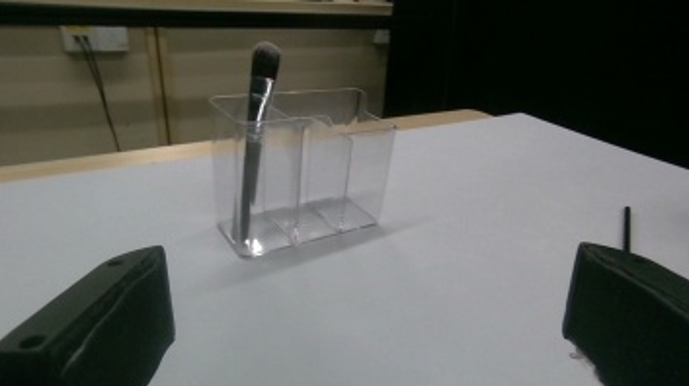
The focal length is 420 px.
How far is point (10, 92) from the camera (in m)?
1.173
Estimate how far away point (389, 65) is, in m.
1.459
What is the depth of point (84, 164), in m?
0.466
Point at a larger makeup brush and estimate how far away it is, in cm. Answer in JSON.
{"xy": [266, 53], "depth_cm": 29.2}
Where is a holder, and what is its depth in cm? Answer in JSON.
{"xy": [301, 160], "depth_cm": 28.4}
